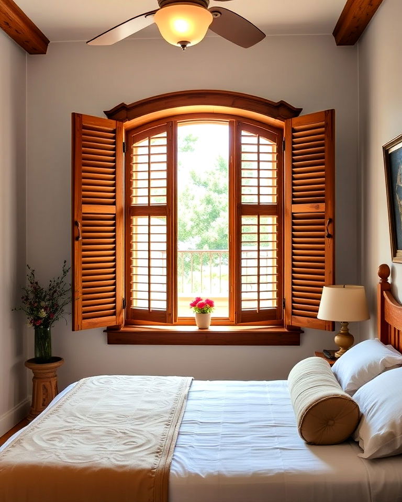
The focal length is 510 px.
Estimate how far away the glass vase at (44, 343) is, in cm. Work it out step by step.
Endpoints: (42, 327), (43, 362)
True size ≈ 28.2 cm
Size in the image = √((43 − 42)² + (362 − 327)²) = 35 px
Depth = focal length × true size / size in the image = 510 × 28.2 / 35 = 410.9 cm
